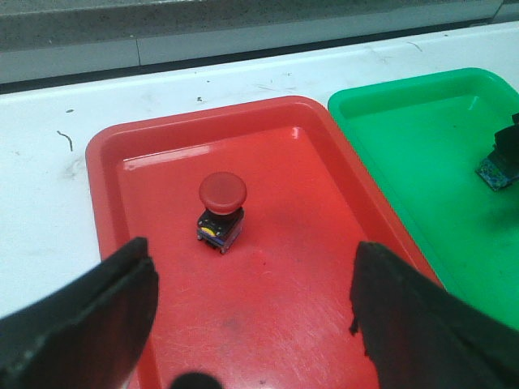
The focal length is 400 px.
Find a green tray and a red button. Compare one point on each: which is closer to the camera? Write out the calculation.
Green tray: at (420, 131), depth ~ 49.3 cm
Red button: at (222, 190), depth ~ 31.5 cm
Compare the depths: 31.5 < 49.3
Closer to the camera: red button
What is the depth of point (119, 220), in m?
0.355
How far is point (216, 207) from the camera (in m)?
0.308
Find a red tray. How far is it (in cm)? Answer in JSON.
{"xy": [255, 316], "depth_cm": 33.0}
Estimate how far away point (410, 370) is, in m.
0.083
